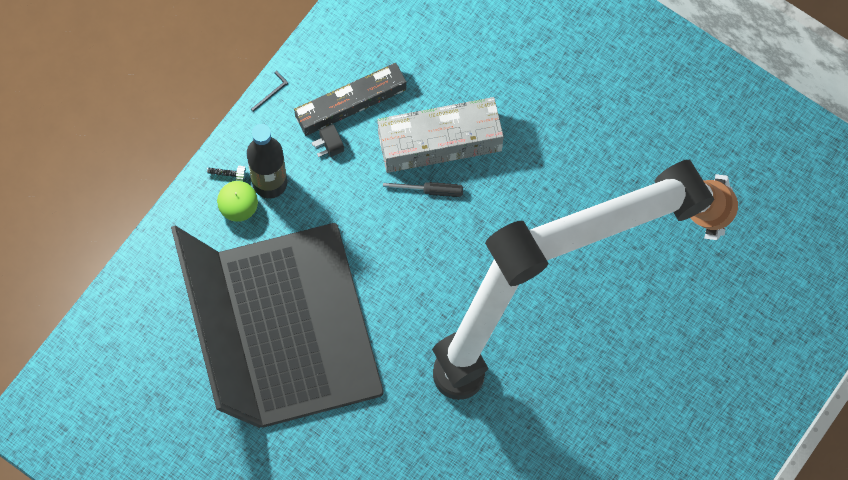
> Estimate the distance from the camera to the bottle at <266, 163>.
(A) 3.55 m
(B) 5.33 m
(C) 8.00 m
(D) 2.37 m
(A)
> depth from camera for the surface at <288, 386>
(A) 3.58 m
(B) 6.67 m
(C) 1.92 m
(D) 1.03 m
(A)
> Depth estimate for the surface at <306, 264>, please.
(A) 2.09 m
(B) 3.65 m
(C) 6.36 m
(B)
